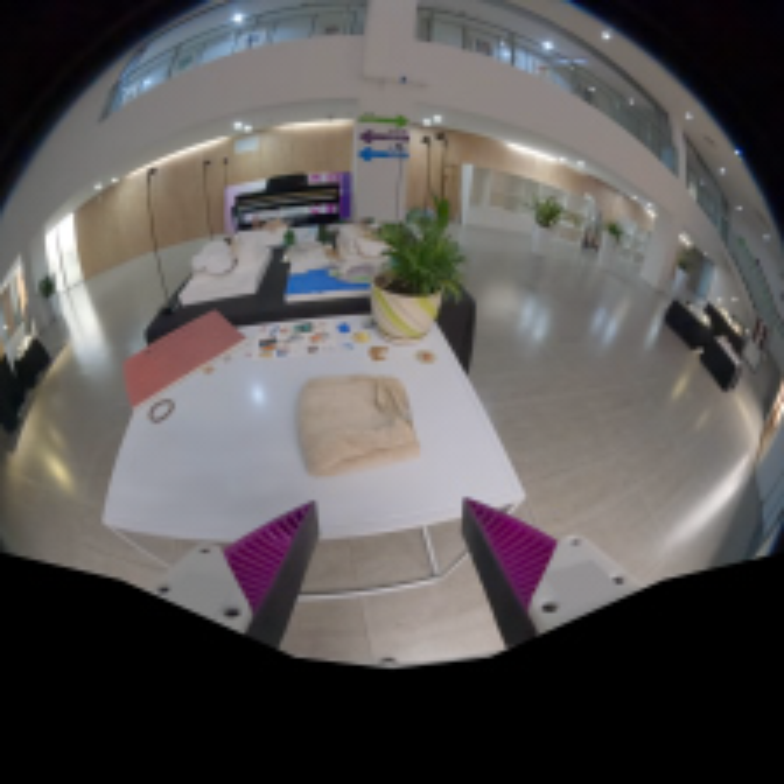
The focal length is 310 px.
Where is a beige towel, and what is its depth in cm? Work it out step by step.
Pixel: (348, 421)
Edge pixels: (299, 432), (409, 410)
Apparent size = √((409 - 299)² + (432 - 410)²) = 112 px
Real size ≈ 20.7 cm
Distance from the camera = focal length × real size / apparent size = 310 × 20.7 / 112 = 57.3 cm
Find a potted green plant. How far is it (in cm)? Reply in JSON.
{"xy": [421, 267], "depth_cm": 63.0}
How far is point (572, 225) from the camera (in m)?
5.450
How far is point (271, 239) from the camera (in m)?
1.393
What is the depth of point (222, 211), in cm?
418.4
